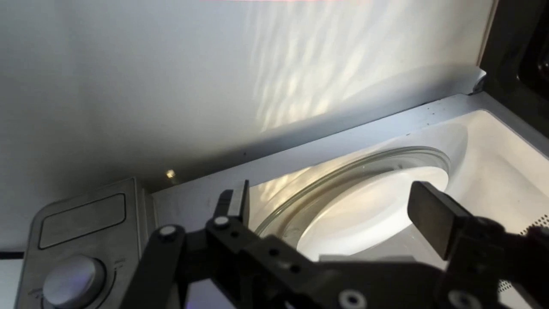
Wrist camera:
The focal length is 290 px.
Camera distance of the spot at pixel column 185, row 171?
27.7 cm
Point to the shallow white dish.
column 364, row 210
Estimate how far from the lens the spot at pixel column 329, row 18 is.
21.1 cm
